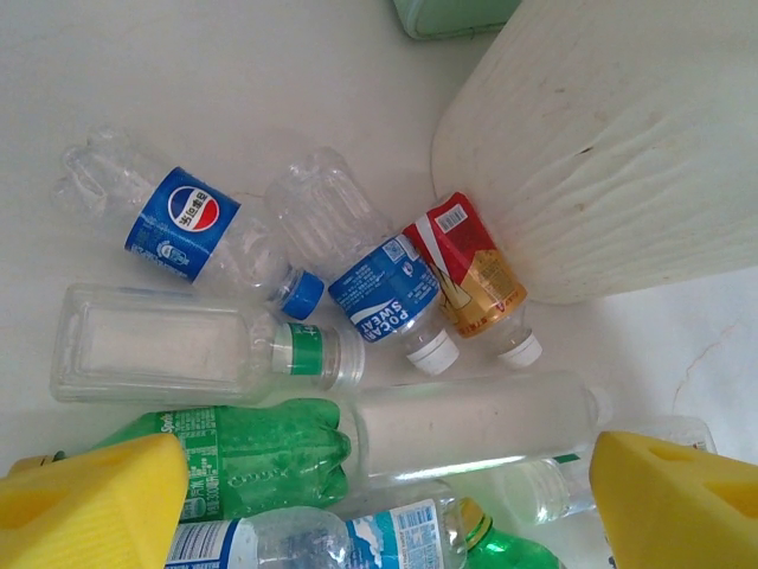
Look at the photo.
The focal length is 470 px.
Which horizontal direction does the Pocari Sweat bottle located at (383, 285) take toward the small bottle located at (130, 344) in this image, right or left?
left

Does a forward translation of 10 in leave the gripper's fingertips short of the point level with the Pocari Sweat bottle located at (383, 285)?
no

